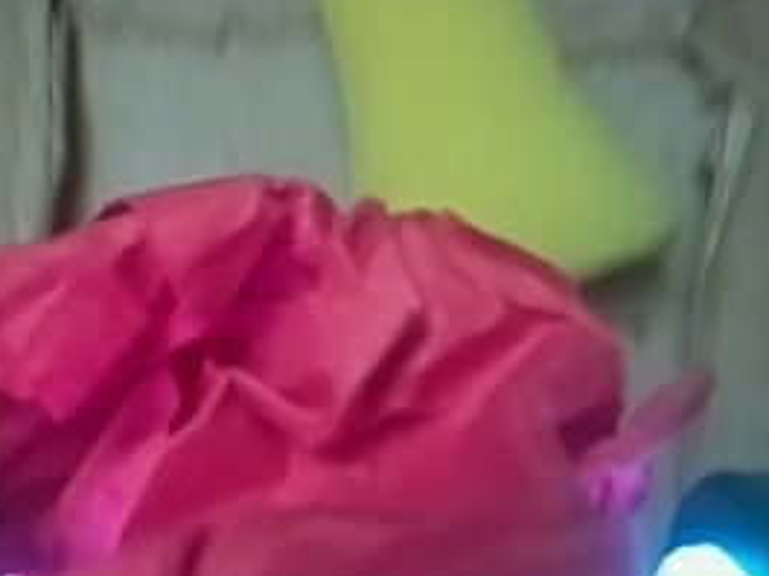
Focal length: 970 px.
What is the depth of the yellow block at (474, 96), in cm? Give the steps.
True span ≈ 3.0 cm
Edges: (353, 174), (557, 44)
Span in the image = √((557 - 353)² + (174 - 44)²) = 242 px
Distance = focal length × true span / span in the image = 970 × 3.0 / 242 = 12.0 cm
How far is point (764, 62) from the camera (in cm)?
14.0
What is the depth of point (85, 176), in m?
0.149
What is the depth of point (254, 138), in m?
0.149
